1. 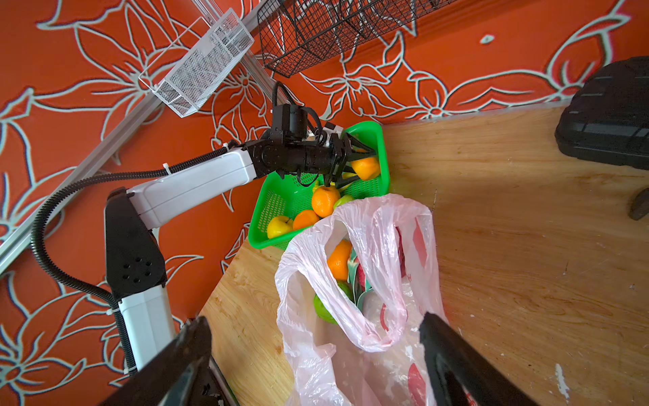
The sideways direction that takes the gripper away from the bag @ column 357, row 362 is left.
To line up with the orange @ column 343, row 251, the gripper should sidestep right.
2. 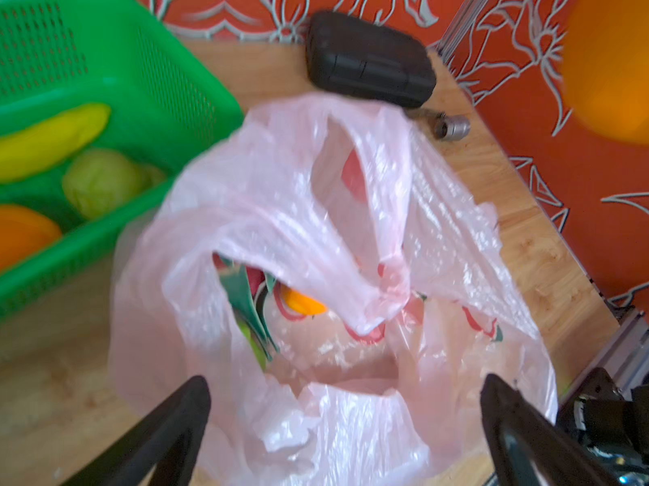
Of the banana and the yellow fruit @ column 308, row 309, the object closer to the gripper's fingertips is the yellow fruit.
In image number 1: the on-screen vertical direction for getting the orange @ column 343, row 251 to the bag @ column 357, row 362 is down
